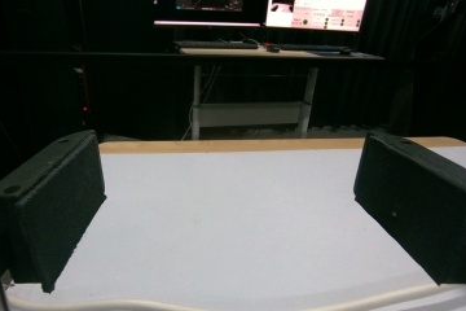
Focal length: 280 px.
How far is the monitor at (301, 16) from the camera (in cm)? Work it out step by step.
Real size ≈ 57.8 cm
Edges: (266, 16), (363, 16)
Apparent size = 363 − 266 = 97 px
Distance from the camera = focal length × real size / apparent size = 280 × 57.8 / 97 = 166.8 cm
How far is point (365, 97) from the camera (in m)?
2.535
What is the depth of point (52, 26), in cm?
122.9
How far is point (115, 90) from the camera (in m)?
2.013
